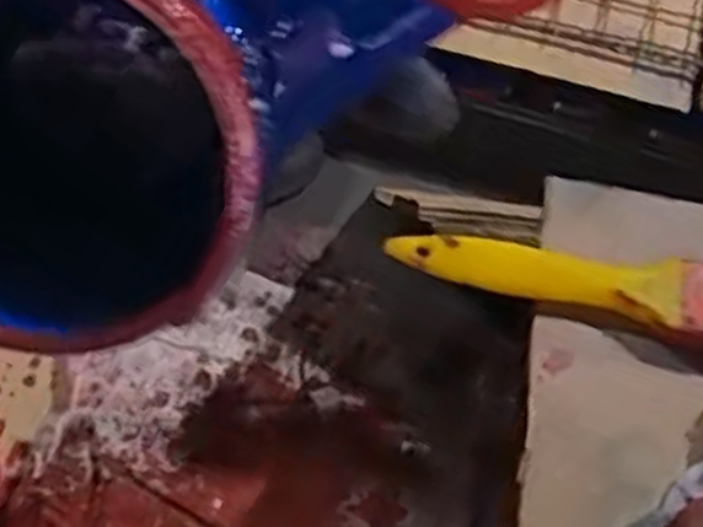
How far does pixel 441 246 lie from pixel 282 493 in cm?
28.1

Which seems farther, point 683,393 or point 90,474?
point 90,474

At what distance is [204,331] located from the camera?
66.6 cm

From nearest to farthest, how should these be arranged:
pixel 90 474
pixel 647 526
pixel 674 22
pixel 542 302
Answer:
pixel 647 526, pixel 542 302, pixel 90 474, pixel 674 22

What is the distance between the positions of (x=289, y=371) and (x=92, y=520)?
0.155 metres

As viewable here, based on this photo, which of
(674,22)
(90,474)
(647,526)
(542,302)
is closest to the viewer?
(647,526)

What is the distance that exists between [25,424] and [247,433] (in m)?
0.156

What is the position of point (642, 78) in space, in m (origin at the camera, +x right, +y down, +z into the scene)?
(0.217, -0.139, 0.745)

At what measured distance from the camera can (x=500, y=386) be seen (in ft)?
2.122

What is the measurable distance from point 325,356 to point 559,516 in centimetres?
30.8

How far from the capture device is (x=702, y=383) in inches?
15.64

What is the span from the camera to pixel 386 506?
62.6cm

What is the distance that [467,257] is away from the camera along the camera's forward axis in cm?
40.1

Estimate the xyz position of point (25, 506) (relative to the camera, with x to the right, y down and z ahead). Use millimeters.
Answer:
(-203, 151, 611)

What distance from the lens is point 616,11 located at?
0.768m

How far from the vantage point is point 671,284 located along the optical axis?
15.53 inches

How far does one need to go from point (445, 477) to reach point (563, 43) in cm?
33.5

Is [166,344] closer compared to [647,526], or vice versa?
[647,526]

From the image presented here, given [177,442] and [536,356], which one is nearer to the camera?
[536,356]

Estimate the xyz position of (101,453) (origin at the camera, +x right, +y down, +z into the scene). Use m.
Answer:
(-0.158, 0.120, 0.623)

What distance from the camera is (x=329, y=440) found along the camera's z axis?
641 mm

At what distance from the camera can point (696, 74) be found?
0.751 metres

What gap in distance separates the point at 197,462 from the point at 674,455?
0.330 m
